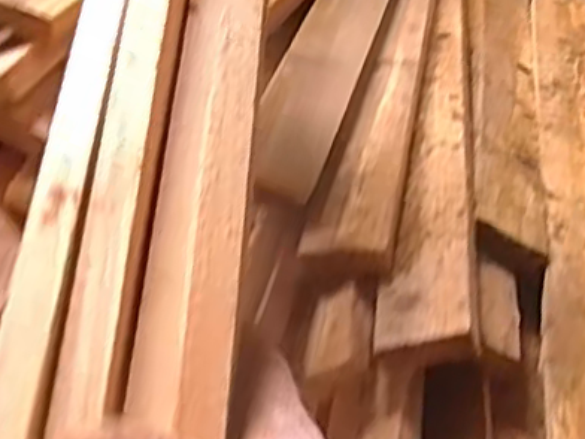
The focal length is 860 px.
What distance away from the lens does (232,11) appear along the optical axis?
0.39 metres

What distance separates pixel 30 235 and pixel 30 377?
0.06 meters

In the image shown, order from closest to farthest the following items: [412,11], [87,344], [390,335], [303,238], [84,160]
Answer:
[87,344], [84,160], [390,335], [303,238], [412,11]

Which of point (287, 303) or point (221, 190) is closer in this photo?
point (221, 190)

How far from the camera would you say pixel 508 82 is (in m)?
0.67

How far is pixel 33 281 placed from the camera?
34.0cm

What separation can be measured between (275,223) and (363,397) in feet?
0.36

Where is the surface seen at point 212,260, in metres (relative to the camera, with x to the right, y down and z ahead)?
(-0.030, 0.016, 0.345)

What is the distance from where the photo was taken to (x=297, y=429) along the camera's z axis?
0.33m

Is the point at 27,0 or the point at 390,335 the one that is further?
the point at 27,0

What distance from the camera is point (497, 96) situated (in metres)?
0.65

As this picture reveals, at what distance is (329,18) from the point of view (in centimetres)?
63.7

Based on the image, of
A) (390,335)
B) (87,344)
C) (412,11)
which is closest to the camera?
(87,344)

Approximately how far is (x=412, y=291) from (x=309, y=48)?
0.695ft

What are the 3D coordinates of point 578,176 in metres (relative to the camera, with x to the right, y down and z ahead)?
(0.202, -0.030, 0.592)

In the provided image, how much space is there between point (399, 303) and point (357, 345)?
3.1 centimetres

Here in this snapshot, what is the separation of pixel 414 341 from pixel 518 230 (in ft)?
0.43

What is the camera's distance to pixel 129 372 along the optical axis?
33.8 centimetres

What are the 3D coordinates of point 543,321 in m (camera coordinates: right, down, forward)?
(0.152, 0.062, 0.513)

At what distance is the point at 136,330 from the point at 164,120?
0.10m

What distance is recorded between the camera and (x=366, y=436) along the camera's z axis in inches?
17.88

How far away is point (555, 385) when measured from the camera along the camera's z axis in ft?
1.53

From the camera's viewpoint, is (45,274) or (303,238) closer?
(45,274)
